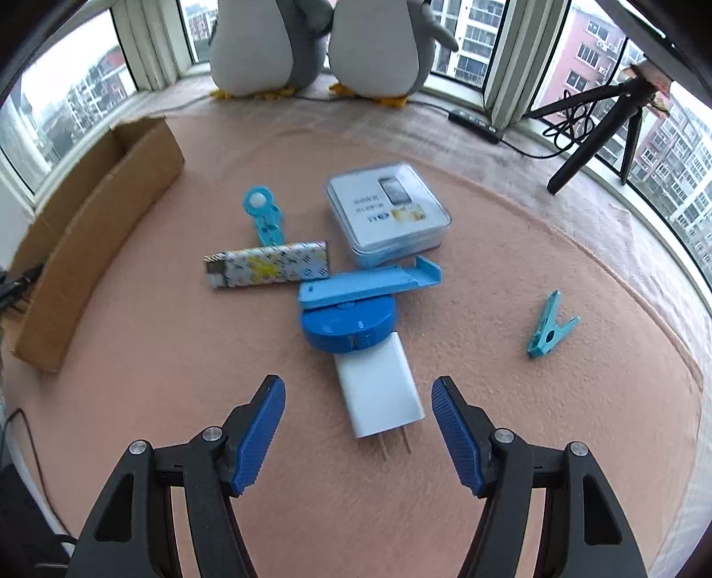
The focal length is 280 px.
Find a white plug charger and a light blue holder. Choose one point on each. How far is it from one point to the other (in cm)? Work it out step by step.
White plug charger: at (378, 391), depth ≈ 12.7 cm
Light blue holder: at (370, 285), depth ≈ 14.6 cm
Gap in the image plane ≈ 5.2 cm
Depth gap = 14.6 - 12.7 = 1.9 cm
Total distance = √(gap in the image plane² + depth gap²) = √(5.2² + 1.9²) = 5.5 cm
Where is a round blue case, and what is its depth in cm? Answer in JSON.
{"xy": [349, 327], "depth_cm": 12.7}
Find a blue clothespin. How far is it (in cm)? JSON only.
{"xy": [550, 327], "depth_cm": 15.1}
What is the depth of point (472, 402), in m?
0.15
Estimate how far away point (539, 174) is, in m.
0.23
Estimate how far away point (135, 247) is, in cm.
18.3
